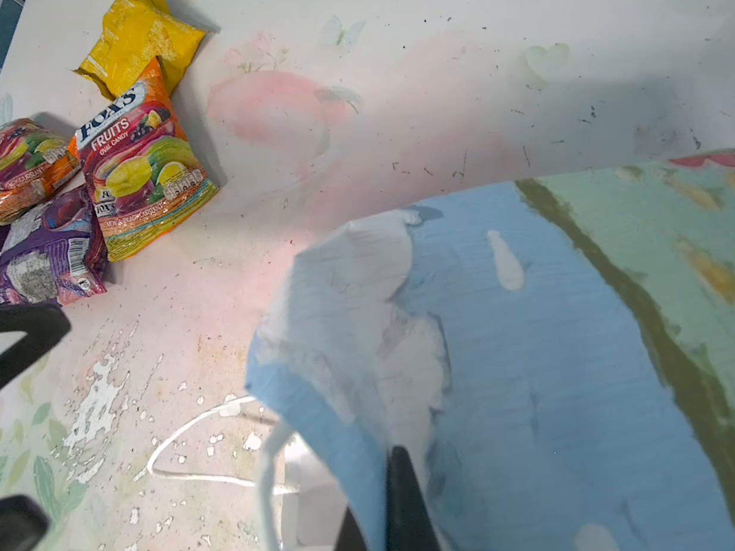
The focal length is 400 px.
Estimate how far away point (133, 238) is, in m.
0.39
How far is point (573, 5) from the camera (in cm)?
34.2
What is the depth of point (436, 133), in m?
0.35
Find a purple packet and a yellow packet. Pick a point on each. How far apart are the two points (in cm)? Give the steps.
Purple packet: at (48, 251), depth ≈ 38.8 cm
Yellow packet: at (143, 34), depth ≈ 42.2 cm
Gap across the image ≈ 22.5 cm
Depth gap = 42.2 - 38.8 = 3.4 cm
Distance = sqrt(gap across the image^2 + depth gap^2) = sqrt(22.5^2 + 3.4^2) = 22.8 cm
